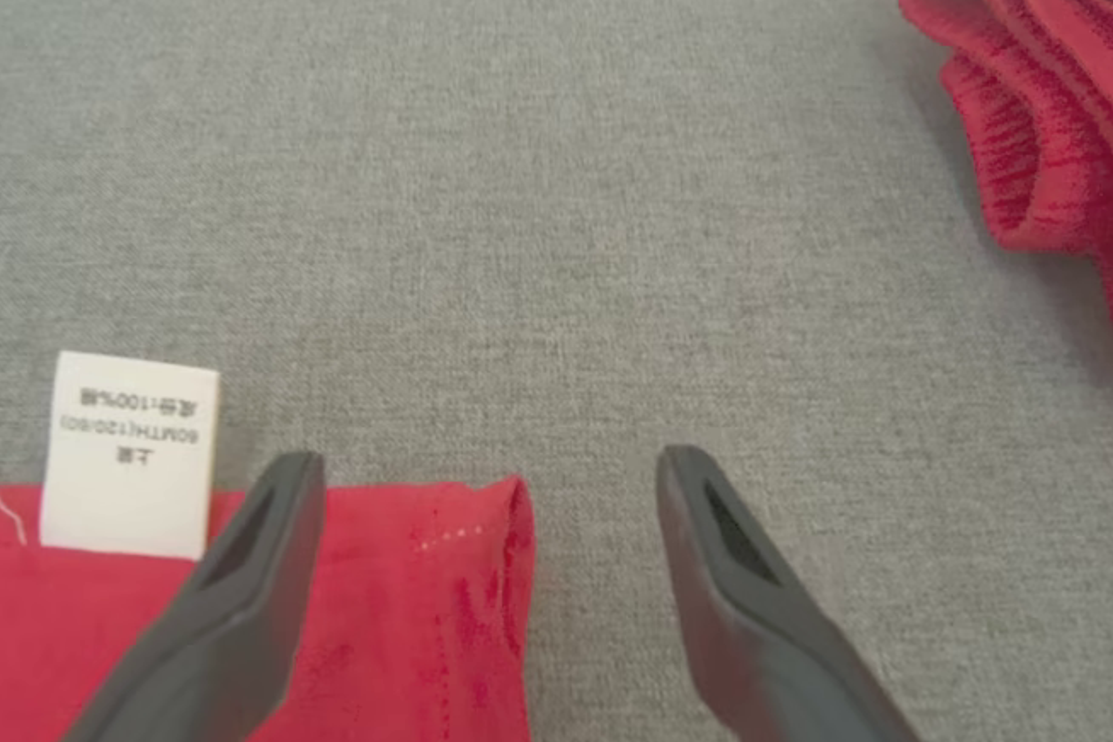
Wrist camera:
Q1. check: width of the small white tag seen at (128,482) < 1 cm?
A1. nope

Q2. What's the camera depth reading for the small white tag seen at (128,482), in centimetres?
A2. 13.6

